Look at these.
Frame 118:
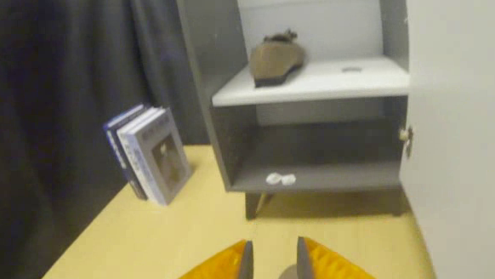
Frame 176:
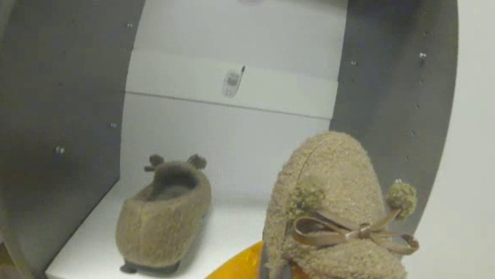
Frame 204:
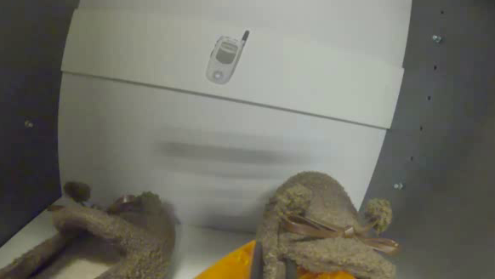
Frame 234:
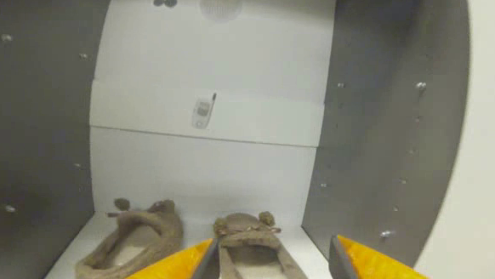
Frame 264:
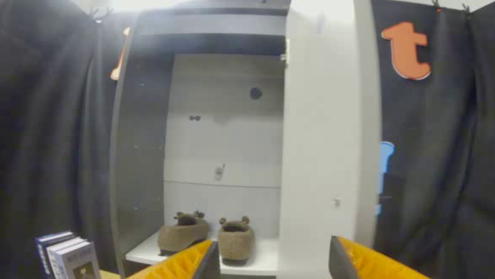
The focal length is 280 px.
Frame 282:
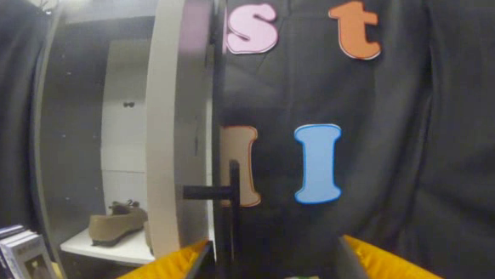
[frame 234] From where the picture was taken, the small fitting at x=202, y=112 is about 40 cm away.
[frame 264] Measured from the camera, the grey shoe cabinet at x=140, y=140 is 63 cm away.
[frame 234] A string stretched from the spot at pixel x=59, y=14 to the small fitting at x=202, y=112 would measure 25 cm.
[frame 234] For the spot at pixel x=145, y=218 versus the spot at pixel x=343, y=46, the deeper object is the spot at pixel x=343, y=46.
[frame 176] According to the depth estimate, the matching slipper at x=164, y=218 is 21 cm from the camera.
